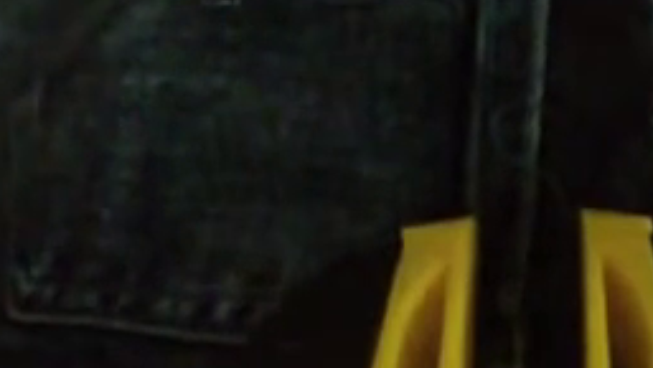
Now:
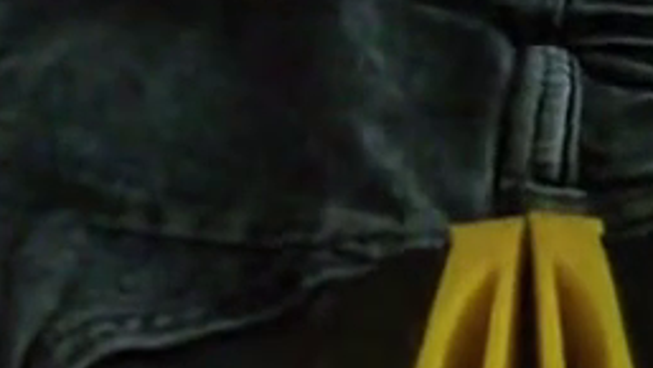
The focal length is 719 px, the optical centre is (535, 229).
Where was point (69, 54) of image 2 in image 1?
out of view
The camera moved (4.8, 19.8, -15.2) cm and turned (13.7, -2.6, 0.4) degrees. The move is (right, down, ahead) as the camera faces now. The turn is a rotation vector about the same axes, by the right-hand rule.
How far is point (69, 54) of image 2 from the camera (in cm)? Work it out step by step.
Match in image 1: out of view, so can't triangulate
Estimated depth ≈ 26.6 cm
